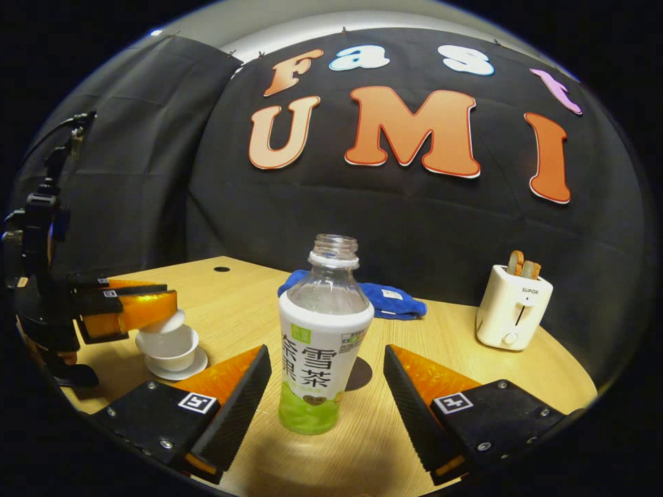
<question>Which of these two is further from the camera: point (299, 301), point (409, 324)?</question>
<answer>point (409, 324)</answer>
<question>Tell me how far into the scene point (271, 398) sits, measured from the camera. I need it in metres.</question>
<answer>roughly 0.166 m</answer>
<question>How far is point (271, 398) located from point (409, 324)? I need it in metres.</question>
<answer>roughly 0.297 m</answer>
